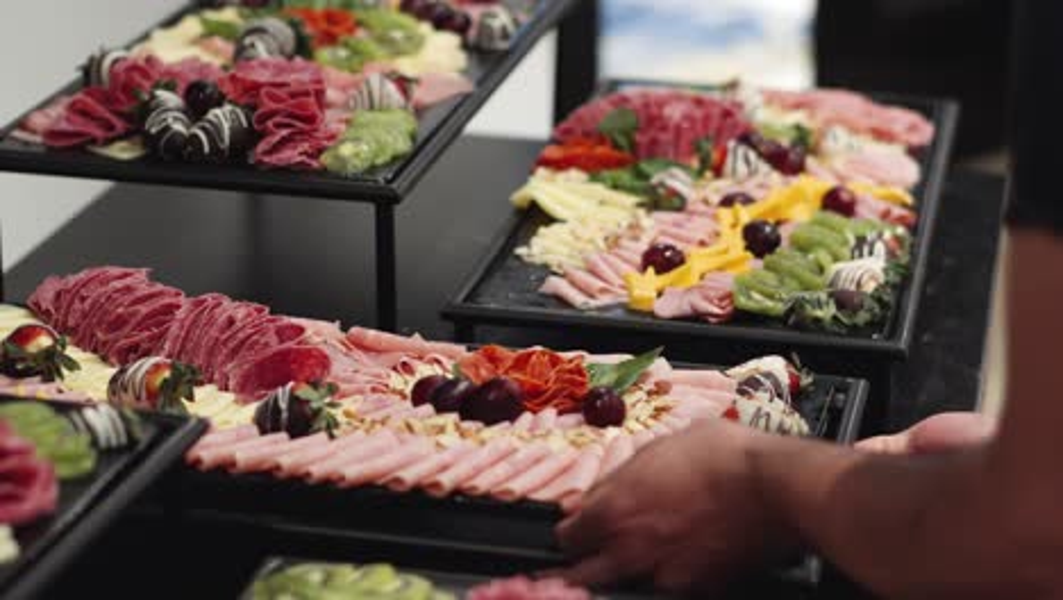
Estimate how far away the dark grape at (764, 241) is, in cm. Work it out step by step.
Endpoints: (742, 237), (781, 237)
Actual size ≈ 5.2 cm
Size in the image = 781 - 742 = 39 px
Focal length ≈ 2220 px
Depth = focal length * actual size / size in the image = 2220 * 5.2 / 39 = 296.0 cm
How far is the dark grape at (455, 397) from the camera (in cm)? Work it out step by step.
Endpoints: (461, 377), (440, 412)
Actual size ≈ 4.1 cm
Size in the image = sqrt((461 - 440)^2 + (412 - 377)^2) = 41 px
Depth = focal length * actual size / size in the image = 2220 * 4.1 / 41 = 222.0 cm
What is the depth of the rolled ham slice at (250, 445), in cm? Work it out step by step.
Endpoints: (187, 462), (289, 441)
Actual size ≈ 9.8 cm
Size in the image = sqrt((289 - 187)^2 + (462 - 441)^2) = 104 px
Depth = focal length * actual size / size in the image = 2220 * 9.8 / 104 = 209.2 cm
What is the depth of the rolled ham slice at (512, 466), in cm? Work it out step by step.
Endpoints: (468, 492), (546, 445)
Actual size ≈ 8.6 cm
Size in the image = sqrt((546 - 468)^2 + (492 - 445)^2) = 91 px
Depth = focal length * actual size / size in the image = 2220 * 8.6 / 91 = 209.8 cm
